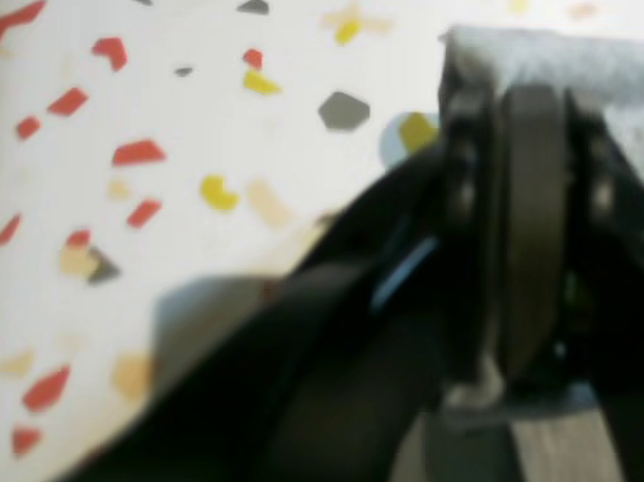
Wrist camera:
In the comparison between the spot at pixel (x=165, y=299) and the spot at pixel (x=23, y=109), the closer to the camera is the spot at pixel (x=165, y=299).
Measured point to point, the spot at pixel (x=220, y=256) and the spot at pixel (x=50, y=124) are 2.6 in apart.
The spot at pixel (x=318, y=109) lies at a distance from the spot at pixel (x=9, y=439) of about 4.3 in.
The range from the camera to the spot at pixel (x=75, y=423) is 7.5 in.
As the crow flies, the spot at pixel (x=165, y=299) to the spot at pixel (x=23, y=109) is 3.0 in.
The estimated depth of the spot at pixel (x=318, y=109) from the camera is 8.0 in.
